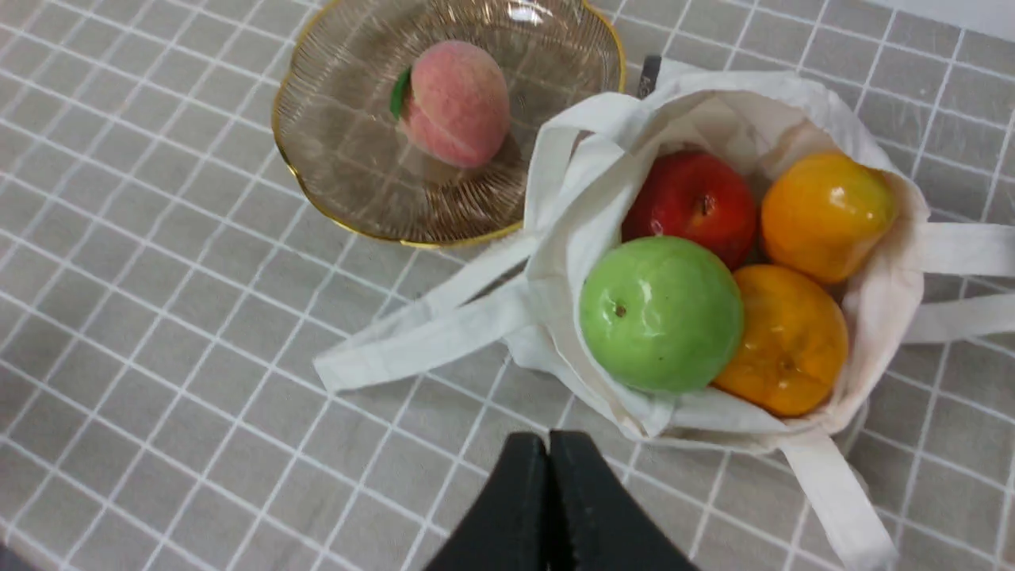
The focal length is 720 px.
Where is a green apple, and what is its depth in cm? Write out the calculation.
Position in the image: (660, 306)
Endpoints: (580, 314), (743, 314)
Size in pixels = 743 - 580 = 163 px
Physical size ≈ 7.9 cm
Depth = focal length * physical size / size in pixels = 720 * 7.9 / 163 = 34.9 cm
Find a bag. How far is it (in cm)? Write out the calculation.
Position in the image: (763, 117)
Endpoints: (632, 438), (758, 72)
Size in pixels = sqrt((758 - 632)^2 + (438 - 72)^2) = 387 px
Physical size ≈ 20.4 cm
Depth = focal length * physical size / size in pixels = 720 * 20.4 / 387 = 38.0 cm
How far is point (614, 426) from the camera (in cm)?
44.4
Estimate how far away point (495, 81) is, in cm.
47.5
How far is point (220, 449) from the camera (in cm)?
46.7
